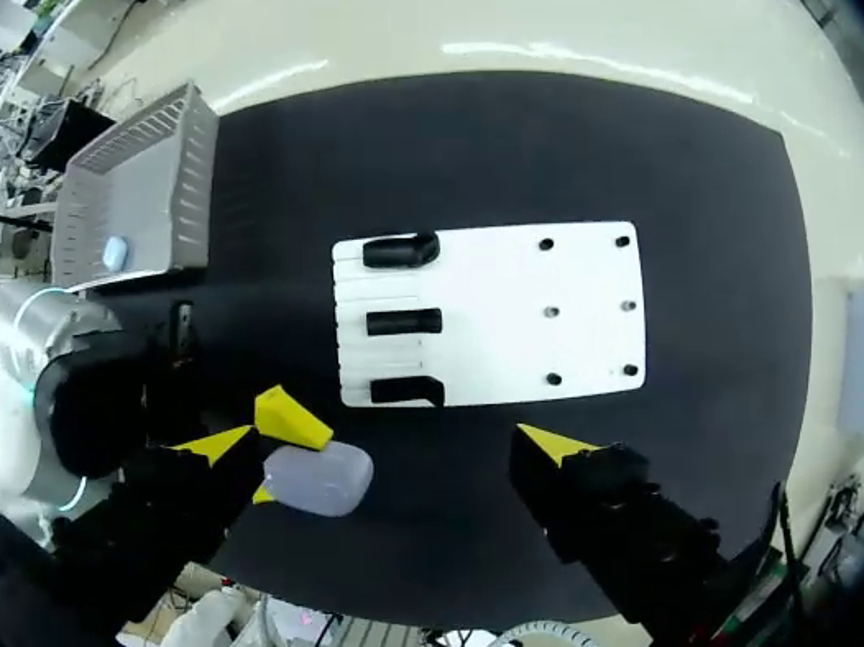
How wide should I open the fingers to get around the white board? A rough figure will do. 16 centimetres
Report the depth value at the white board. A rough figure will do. 29 centimetres
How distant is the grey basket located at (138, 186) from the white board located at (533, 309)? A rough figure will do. 55 centimetres
